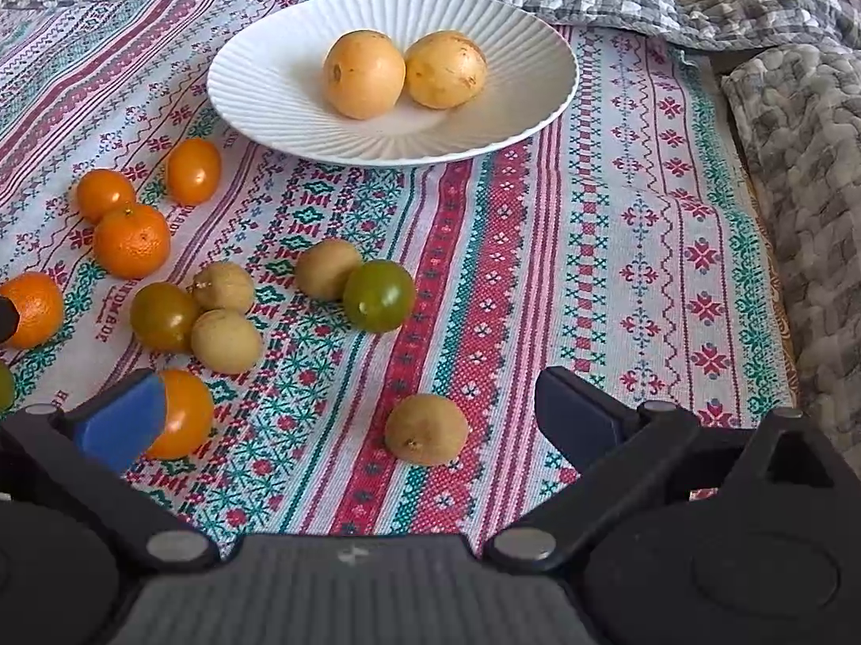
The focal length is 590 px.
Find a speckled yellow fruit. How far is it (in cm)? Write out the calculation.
Pixel: (361, 65)
Edge pixels: (364, 30), (364, 119)
Apparent size = 119 - 30 = 89 px
Real size ≈ 5.1 cm
Distance = focal length · real size / apparent size = 590 · 5.1 / 89 = 33.8 cm
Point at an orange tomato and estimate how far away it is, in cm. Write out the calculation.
Pixel: (194, 165)
Edge pixels: (193, 138), (193, 205)
Apparent size = 205 - 138 = 67 px
Real size ≈ 3.6 cm
Distance = focal length · real size / apparent size = 590 · 3.6 / 67 = 31.7 cm
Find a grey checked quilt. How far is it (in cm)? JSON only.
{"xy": [836, 165], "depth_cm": 23.0}
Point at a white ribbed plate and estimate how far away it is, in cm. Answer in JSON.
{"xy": [264, 83], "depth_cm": 34.2}
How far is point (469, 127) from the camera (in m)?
0.32
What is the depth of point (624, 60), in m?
0.39
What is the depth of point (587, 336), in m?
0.22
